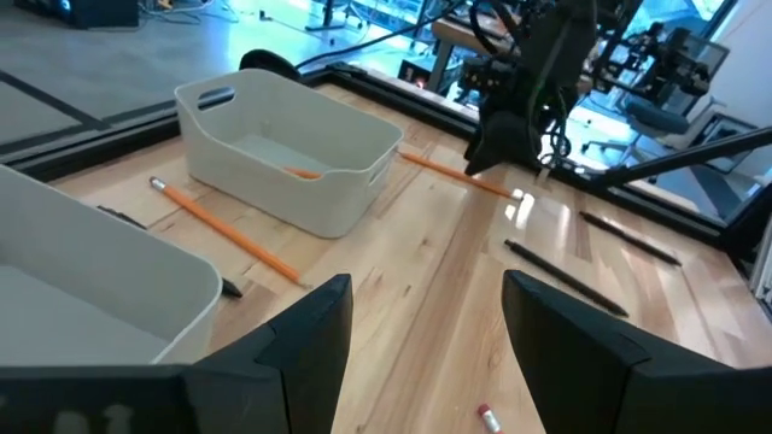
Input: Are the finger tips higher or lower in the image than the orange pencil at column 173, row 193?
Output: In the image, the finger tips appear lower than the orange pencil at column 173, row 193.
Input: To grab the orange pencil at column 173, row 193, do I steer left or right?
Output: Looks like left.
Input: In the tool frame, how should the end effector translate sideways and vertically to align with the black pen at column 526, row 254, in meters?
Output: Shift 0.141 m to the right and 0.129 m down.
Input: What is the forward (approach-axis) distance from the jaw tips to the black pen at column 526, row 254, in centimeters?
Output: Estimated 30.1 cm.
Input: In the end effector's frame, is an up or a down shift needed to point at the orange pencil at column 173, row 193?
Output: Move the gripper down.
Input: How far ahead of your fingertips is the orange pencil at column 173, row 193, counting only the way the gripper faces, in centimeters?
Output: 24.3 cm along the approach axis.
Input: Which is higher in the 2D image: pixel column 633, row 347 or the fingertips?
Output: The fingertips are higher in the 2D image.
